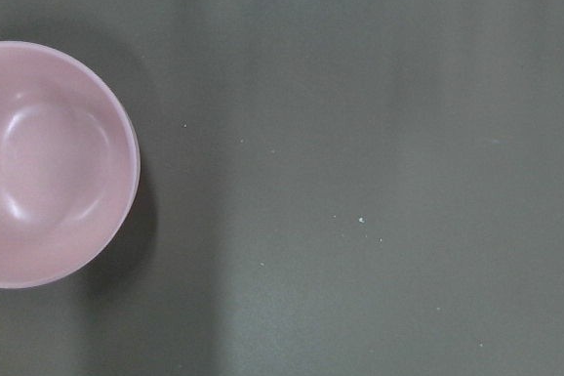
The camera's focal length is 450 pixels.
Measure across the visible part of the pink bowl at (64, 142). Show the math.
Physical span: about 12.5 cm
Opposite edges: (65, 55), (65, 274)
Apparent span = 274 - 55 = 219 px
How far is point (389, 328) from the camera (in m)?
0.315
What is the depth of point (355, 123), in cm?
31.1
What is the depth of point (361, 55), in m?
0.310
